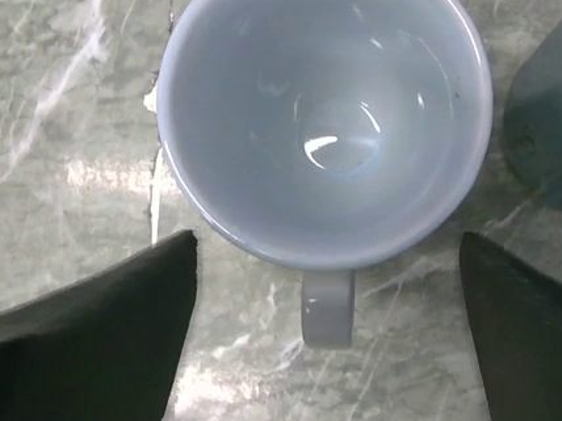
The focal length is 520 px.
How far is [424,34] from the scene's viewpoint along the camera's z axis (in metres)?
0.135

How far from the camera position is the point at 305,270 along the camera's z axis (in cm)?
13.4

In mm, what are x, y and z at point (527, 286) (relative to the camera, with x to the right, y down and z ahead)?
(48, 15, 96)

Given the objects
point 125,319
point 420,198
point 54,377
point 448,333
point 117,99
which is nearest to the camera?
point 54,377

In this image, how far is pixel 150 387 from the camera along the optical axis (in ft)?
0.400

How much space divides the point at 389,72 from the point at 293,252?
66mm

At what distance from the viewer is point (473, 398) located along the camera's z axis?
215mm

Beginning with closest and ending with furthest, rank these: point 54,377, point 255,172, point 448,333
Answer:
point 54,377
point 255,172
point 448,333

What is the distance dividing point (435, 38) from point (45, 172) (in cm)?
18.7

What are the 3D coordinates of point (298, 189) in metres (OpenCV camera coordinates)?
(0.006, -0.007, 0.163)

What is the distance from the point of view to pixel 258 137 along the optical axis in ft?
0.521

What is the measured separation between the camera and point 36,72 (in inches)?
9.67

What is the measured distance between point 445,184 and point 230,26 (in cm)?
7.2

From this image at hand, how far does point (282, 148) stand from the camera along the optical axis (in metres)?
0.170

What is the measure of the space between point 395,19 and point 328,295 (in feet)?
0.257

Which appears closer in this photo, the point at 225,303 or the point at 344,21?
the point at 344,21

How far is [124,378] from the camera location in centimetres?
10.9

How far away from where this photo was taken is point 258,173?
15.4 centimetres

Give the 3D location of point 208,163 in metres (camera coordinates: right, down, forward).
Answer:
(-0.019, -0.013, 0.140)

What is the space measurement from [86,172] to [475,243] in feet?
0.585

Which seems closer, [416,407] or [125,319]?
[125,319]

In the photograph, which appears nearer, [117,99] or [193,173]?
[193,173]

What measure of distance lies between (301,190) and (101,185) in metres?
0.116
